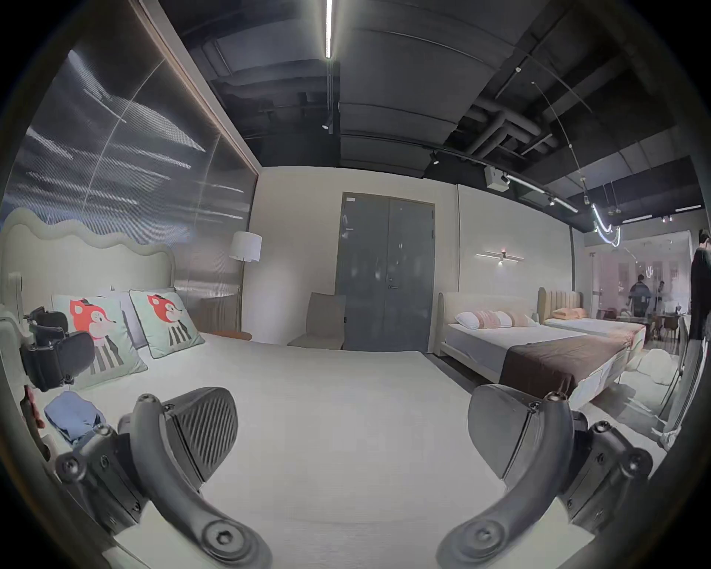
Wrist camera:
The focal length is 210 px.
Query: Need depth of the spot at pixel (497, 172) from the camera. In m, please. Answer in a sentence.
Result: I'd estimate 2.92 meters.
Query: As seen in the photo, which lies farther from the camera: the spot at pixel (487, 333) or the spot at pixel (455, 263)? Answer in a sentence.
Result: The spot at pixel (455, 263) is more distant.
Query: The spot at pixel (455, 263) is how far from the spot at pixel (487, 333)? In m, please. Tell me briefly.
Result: Straight line: 1.34 meters.
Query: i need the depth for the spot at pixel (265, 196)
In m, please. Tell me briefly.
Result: Depth: 2.83 meters.
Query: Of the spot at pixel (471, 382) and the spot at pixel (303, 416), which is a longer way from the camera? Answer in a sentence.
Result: The spot at pixel (471, 382), it's more distant.
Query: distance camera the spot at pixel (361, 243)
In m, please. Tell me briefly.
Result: 2.95 meters or so.
